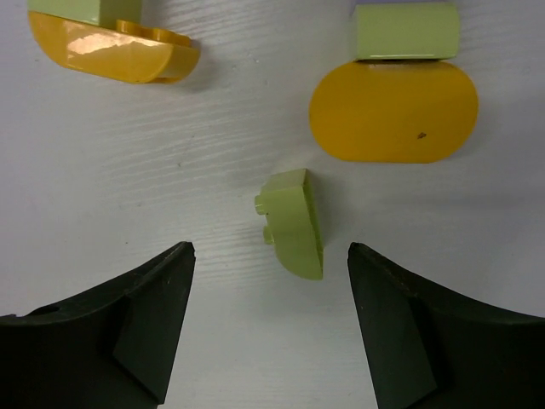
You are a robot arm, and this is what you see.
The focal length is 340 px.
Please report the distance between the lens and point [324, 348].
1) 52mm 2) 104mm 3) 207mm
3)
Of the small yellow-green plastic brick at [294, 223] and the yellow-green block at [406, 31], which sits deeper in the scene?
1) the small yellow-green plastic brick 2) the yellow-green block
1)
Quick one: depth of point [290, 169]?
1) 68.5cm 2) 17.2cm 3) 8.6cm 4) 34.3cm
2)
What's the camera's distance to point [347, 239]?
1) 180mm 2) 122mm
1)
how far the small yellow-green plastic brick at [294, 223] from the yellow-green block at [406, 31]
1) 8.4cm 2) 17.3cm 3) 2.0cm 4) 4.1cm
1)
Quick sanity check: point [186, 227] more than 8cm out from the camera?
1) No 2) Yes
2)
